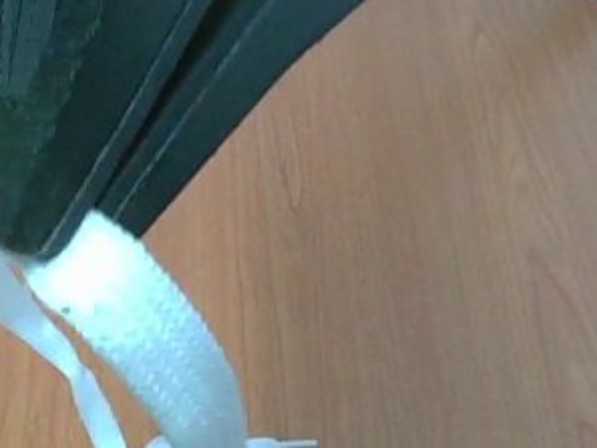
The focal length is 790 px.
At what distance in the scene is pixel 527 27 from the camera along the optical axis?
652 mm

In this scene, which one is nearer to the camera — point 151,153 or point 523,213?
point 151,153

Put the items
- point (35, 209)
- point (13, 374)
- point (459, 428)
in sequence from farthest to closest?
1. point (459, 428)
2. point (13, 374)
3. point (35, 209)

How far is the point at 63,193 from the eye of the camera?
0.080 meters

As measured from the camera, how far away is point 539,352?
45.3 cm

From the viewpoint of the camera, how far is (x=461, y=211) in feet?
1.587

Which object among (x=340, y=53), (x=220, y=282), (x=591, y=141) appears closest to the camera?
(x=220, y=282)

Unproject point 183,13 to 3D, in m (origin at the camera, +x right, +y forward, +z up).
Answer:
(-0.011, 0.077, 0.021)

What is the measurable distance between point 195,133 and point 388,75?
45.1cm

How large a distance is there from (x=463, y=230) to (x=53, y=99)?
0.417m

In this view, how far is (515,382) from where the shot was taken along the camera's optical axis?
1.411ft

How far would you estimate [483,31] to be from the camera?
0.613 metres

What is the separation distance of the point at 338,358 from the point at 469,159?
0.194 meters

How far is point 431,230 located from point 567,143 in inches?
7.14

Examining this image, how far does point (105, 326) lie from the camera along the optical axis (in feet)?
0.259

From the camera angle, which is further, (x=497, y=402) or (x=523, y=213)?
(x=523, y=213)

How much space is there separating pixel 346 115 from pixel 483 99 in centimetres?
13.1

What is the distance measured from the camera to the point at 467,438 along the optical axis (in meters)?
0.393

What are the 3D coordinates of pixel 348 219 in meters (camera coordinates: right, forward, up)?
(0.026, 0.432, 0.002)

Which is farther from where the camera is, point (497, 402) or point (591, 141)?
point (591, 141)

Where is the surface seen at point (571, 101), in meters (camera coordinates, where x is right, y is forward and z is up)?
(0.207, 0.623, 0.094)

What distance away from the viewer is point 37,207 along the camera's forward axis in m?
0.079

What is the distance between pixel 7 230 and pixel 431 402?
1.116 ft
